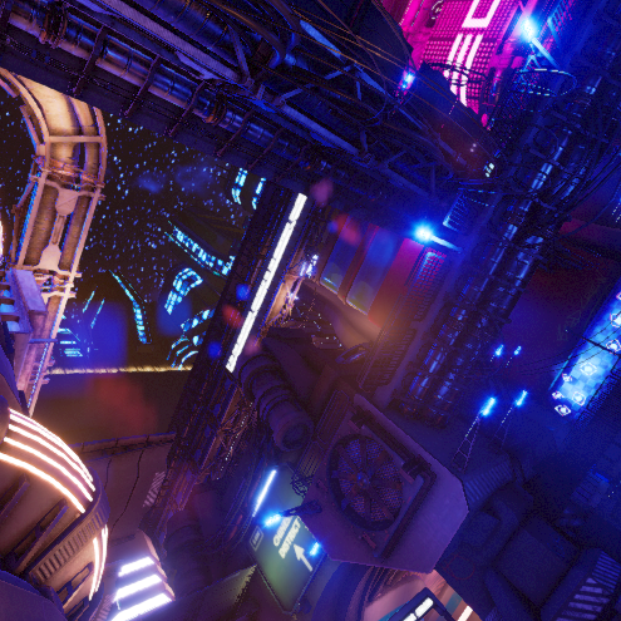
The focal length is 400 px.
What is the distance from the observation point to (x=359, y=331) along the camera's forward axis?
174 ft

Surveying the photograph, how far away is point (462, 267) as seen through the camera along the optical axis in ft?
56.8

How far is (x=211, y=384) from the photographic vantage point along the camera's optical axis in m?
57.2

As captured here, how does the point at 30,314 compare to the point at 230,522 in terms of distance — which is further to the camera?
the point at 230,522

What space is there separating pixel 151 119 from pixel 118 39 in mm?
2320

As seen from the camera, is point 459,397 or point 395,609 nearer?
point 459,397

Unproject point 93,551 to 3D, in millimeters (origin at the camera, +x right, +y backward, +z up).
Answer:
(-3180, -5930, -3484)

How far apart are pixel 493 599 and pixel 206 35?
954 inches

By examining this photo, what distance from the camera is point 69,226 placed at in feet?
57.6

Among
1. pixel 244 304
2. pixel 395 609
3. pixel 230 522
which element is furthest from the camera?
pixel 244 304

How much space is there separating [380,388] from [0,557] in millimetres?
16148

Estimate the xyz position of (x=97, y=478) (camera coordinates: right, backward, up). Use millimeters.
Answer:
(-3099, -5806, -2410)

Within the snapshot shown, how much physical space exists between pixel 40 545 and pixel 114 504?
765 centimetres

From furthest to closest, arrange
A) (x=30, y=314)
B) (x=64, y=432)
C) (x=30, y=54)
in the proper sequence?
(x=64, y=432), (x=30, y=314), (x=30, y=54)

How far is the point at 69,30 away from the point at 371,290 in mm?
37487

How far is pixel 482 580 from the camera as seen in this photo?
2036 cm

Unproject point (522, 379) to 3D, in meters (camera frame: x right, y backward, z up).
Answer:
(16.86, -34.07, -5.35)

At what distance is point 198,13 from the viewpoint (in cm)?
802

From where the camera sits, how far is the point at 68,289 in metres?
18.3

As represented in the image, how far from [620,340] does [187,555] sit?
35.8 meters

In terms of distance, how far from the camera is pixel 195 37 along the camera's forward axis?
860cm

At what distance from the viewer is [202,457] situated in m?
59.8
